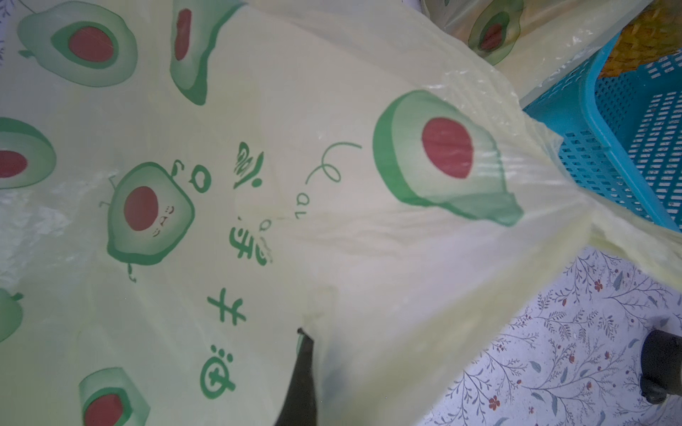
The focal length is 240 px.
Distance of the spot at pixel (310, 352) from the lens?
83 millimeters
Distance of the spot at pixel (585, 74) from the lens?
208 millimeters
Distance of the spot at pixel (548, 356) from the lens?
339 millimeters
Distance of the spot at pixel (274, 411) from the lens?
152 millimeters
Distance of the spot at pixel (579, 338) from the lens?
356 millimeters
